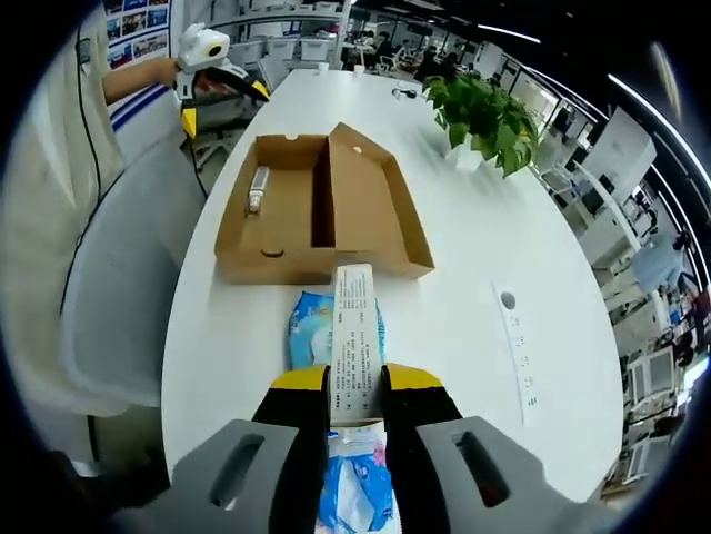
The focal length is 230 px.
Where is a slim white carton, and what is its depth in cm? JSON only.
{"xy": [356, 339], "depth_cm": 12.6}
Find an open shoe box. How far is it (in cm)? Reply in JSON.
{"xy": [317, 211], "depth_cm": 42.0}
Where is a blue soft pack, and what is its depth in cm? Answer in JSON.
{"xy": [313, 330], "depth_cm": 26.7}
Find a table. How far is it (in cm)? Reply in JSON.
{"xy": [467, 278], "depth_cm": 39.9}
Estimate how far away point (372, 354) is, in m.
0.118
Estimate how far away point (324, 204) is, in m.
0.380
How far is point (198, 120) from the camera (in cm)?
121.7
